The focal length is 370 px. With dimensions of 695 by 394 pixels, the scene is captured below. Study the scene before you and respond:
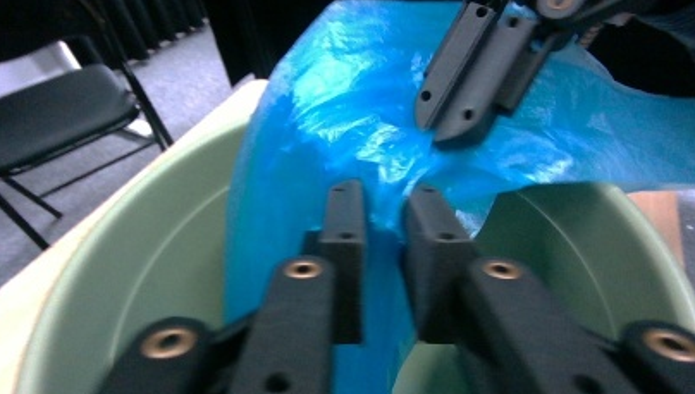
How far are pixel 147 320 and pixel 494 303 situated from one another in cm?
16.3

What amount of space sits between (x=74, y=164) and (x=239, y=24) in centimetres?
87.9

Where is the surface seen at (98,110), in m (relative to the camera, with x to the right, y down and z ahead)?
(-0.642, -0.222, 0.956)

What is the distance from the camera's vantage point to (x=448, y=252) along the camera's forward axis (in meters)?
0.07

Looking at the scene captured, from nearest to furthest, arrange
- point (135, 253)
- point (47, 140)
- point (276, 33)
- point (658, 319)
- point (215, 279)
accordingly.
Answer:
point (658, 319)
point (135, 253)
point (215, 279)
point (47, 140)
point (276, 33)

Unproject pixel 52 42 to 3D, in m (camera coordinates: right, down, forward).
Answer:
(-0.635, -0.333, 0.797)

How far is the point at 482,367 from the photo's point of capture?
6.2cm

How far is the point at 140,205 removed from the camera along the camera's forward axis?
0.548 ft

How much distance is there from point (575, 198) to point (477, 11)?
9.5 cm

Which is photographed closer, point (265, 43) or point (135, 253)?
point (135, 253)

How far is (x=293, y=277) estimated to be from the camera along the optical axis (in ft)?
0.23

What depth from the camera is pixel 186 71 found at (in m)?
2.01

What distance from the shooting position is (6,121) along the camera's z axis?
37.55 inches

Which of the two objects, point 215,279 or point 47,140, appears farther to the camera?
point 47,140

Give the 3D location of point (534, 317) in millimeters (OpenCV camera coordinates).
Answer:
(29, 19, 57)

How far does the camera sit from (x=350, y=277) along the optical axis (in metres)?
0.07

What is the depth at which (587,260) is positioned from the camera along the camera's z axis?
153 mm

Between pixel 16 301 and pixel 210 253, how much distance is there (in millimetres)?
312

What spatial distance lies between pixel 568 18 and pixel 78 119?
1.13 m

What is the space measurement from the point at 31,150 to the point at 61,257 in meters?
0.66

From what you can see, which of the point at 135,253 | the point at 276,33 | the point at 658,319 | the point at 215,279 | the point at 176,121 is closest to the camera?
the point at 658,319

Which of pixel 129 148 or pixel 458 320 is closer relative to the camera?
pixel 458 320

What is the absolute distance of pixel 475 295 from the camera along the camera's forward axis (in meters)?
0.07
